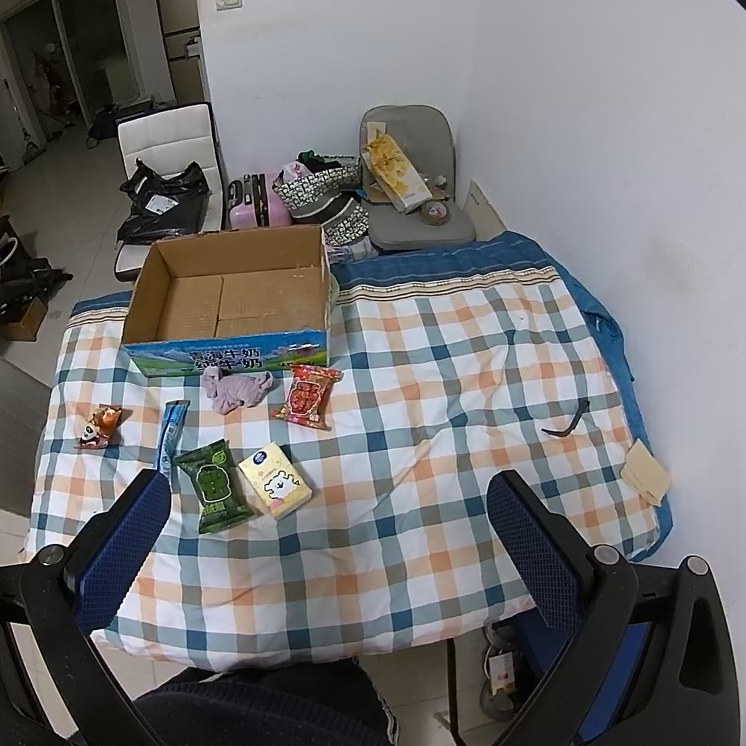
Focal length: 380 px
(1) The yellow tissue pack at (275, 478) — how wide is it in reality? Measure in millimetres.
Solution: 61
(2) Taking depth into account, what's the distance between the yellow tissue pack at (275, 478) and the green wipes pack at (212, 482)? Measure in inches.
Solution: 3.6
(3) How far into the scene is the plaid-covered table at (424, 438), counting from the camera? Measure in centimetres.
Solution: 56.7
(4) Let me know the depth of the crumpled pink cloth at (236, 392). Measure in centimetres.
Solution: 60.7
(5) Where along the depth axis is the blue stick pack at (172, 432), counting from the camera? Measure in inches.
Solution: 21.8
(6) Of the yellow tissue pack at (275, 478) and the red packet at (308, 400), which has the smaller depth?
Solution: yellow tissue pack
